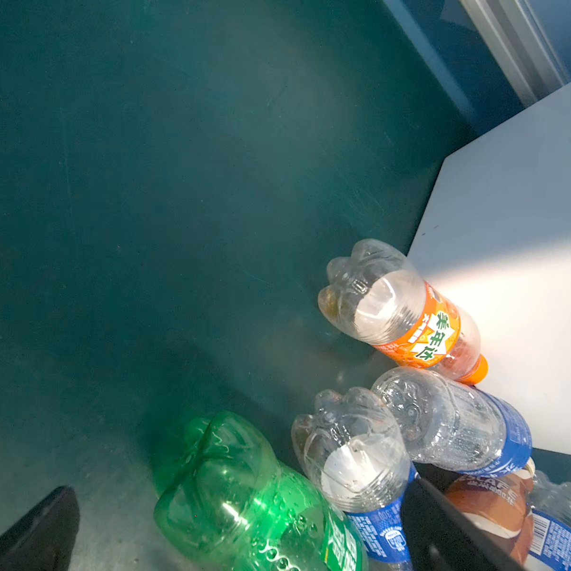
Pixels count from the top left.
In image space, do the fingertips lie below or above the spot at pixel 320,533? above
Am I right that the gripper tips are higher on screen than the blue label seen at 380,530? yes
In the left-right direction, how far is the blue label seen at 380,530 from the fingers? right 3.2 in
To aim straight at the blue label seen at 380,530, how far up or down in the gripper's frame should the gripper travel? down 3.8 in
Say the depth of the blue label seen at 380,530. 7.0 in
